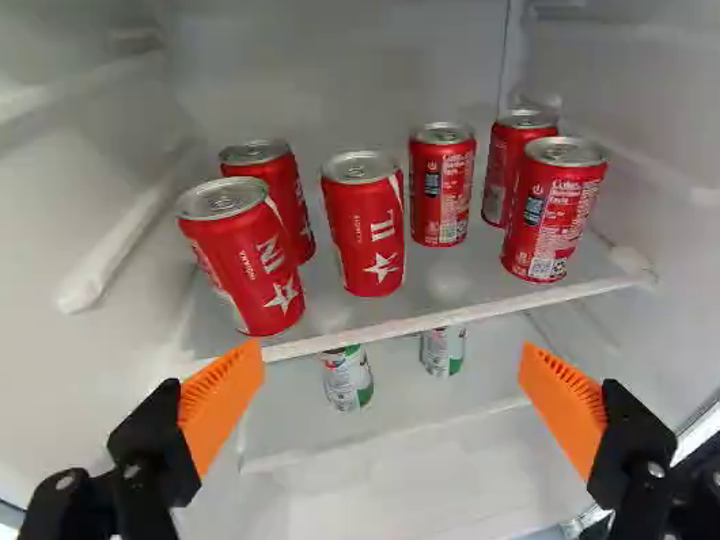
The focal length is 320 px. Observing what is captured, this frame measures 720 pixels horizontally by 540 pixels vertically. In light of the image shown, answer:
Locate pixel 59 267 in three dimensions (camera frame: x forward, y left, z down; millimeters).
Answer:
(181, 153, -1)

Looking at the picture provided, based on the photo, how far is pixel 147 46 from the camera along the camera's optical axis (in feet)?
0.994

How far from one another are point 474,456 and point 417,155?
463mm

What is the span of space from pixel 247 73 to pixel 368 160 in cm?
22.2

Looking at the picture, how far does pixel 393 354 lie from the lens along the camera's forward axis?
419 millimetres

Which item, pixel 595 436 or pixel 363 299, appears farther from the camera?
pixel 363 299

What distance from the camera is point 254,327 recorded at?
24.1cm

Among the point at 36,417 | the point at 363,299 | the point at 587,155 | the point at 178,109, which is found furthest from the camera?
the point at 178,109

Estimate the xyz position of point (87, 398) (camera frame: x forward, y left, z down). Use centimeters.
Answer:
(18.2, 14.2, 6.8)

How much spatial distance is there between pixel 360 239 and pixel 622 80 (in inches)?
10.05

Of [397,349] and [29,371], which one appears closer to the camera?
[29,371]

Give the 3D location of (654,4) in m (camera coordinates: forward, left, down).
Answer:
(0.208, -0.211, -0.192)

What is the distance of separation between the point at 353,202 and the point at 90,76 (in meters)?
0.188

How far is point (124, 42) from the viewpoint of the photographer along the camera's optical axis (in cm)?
27.1

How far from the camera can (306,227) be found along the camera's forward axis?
0.302 meters

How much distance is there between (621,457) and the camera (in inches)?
3.81

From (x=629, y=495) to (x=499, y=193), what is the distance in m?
0.266

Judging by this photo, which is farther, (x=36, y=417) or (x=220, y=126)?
(x=220, y=126)

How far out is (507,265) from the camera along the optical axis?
0.269 meters

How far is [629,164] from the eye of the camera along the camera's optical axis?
252mm

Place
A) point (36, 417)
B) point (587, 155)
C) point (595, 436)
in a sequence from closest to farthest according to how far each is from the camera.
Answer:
point (595, 436), point (36, 417), point (587, 155)

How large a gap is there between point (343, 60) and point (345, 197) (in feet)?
0.771

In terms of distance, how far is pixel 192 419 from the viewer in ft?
0.404
